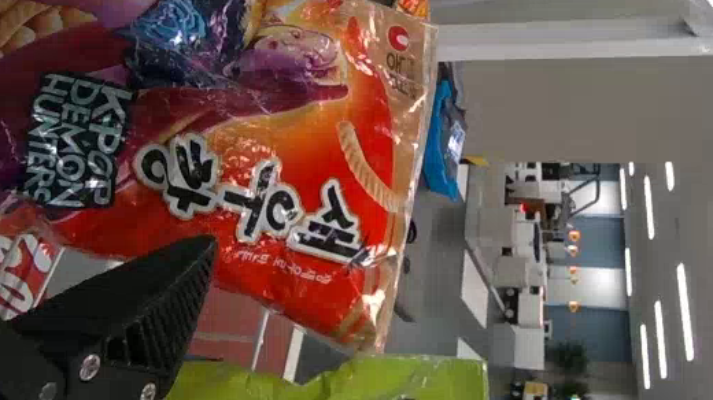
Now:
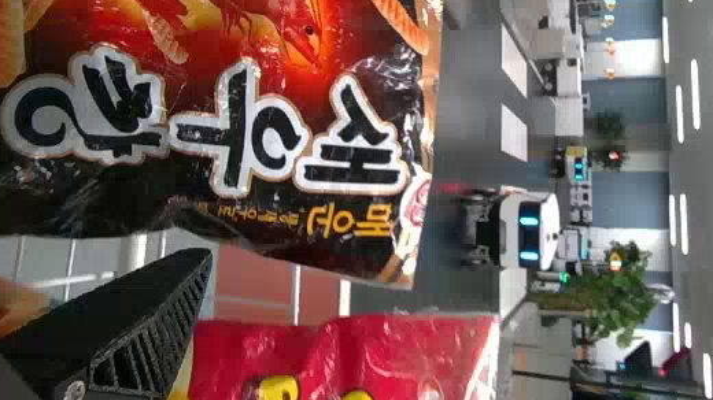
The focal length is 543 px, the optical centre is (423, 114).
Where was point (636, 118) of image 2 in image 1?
[600, 353]
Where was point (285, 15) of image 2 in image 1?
out of view
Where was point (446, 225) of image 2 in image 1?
out of view
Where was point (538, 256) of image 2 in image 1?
out of view
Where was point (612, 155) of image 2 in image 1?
[573, 398]
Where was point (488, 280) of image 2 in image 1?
out of view
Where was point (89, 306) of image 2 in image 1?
on the gripper
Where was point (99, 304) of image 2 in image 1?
on the gripper
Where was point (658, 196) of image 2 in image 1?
out of view
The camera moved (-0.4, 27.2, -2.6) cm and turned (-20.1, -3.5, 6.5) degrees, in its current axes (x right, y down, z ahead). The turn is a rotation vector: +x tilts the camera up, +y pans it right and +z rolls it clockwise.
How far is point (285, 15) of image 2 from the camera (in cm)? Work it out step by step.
In image 1: out of view, so can't triangulate
Depth by eye ≈ 19.5 cm
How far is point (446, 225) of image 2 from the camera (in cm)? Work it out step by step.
In image 1: out of view, so can't triangulate
Depth by eye ≈ 400.6 cm
